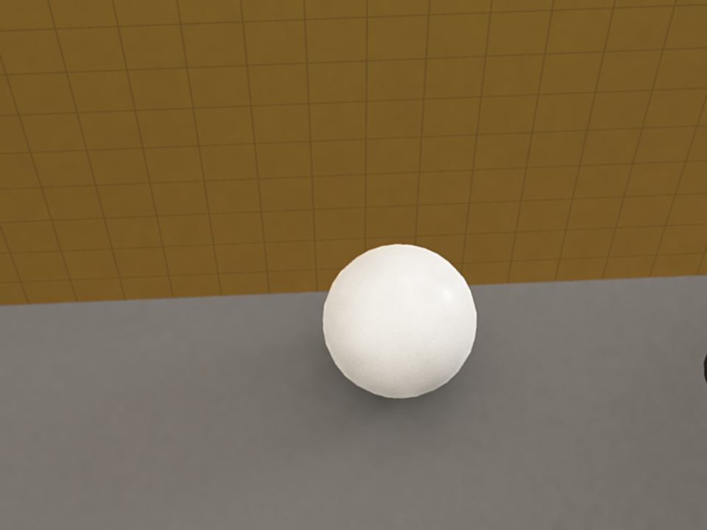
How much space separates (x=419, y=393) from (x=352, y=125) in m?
0.528

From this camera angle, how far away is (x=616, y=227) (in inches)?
45.29

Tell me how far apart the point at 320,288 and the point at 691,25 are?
0.418m

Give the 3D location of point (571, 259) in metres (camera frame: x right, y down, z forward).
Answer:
(0.195, -0.005, 1.187)

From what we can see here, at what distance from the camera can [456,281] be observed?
51.7cm

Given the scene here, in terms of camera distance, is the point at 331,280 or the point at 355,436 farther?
the point at 331,280

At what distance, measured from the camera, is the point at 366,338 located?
504 millimetres

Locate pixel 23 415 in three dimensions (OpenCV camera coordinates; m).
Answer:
(-0.135, 0.062, 0.542)

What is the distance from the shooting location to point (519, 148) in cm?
105.7

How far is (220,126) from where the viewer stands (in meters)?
1.018

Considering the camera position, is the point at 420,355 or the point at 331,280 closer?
the point at 420,355

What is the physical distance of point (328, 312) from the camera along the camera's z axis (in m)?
0.520

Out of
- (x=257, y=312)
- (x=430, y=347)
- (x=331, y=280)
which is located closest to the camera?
(x=430, y=347)

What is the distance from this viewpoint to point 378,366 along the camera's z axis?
1.663 feet

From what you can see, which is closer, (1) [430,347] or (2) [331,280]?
(1) [430,347]

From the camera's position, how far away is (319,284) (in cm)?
119.9

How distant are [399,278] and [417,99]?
516 millimetres

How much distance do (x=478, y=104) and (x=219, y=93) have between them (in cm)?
19.8

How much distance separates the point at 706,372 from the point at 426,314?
0.380ft

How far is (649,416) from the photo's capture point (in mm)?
541

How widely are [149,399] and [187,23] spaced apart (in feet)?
1.457

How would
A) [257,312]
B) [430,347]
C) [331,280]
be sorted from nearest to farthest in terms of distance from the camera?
[430,347] < [257,312] < [331,280]

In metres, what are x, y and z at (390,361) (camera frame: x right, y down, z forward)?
(0.014, 0.037, 0.504)
